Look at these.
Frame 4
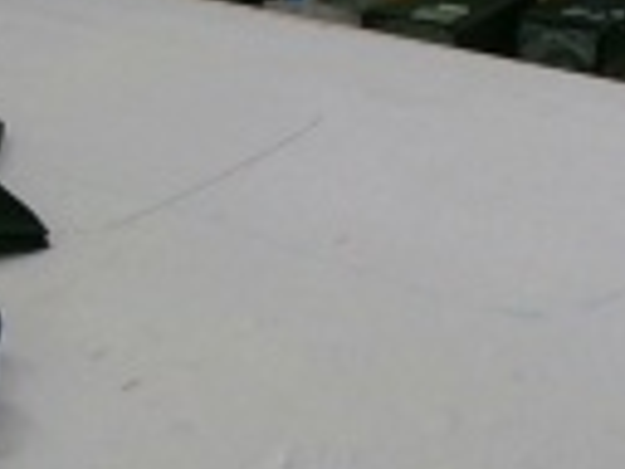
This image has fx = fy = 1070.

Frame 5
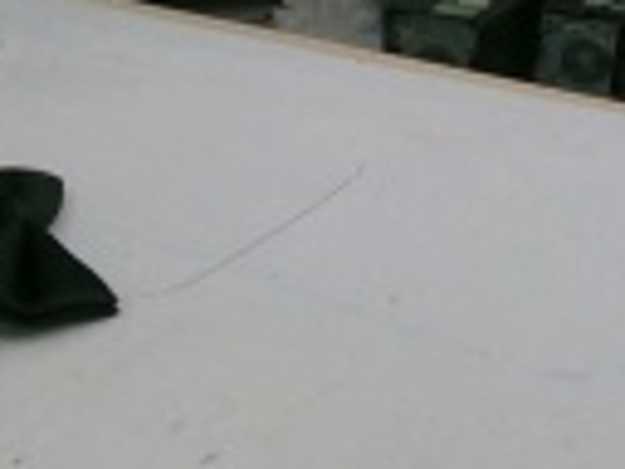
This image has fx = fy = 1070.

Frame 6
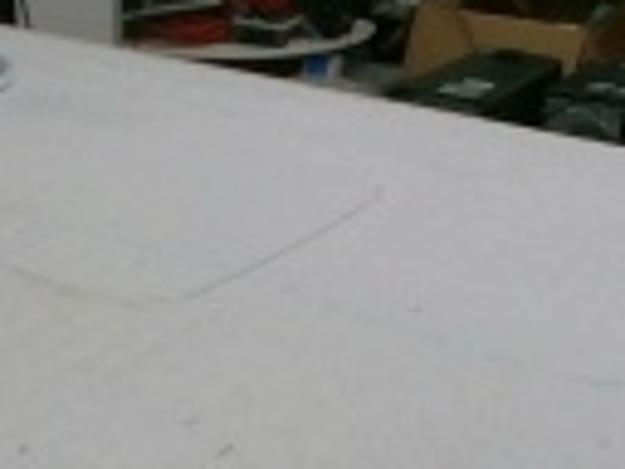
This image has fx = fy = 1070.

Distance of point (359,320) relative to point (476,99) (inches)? 55.6 inches
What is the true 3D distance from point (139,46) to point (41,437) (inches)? 110.6 inches
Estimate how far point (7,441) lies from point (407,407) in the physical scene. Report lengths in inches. 3.6 inches
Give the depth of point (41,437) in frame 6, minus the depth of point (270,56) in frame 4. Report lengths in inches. -8.7 inches
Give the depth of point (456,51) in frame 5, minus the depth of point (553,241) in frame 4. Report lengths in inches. 53.7 inches
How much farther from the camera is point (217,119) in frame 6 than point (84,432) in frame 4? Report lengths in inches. 10.4 inches
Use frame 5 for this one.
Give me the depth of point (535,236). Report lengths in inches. 13.8 inches
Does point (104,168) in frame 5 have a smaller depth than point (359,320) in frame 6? no
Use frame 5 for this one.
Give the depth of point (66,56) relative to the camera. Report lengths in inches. 20.6 inches
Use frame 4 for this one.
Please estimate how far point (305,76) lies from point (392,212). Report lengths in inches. 5.2 inches
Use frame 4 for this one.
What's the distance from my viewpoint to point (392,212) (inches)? 12.5 inches
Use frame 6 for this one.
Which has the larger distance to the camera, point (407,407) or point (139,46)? point (139,46)
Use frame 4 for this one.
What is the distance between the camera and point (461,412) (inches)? 8.9 inches
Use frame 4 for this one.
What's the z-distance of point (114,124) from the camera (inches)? 14.8 inches
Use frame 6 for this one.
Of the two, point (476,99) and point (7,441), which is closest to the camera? point (7,441)
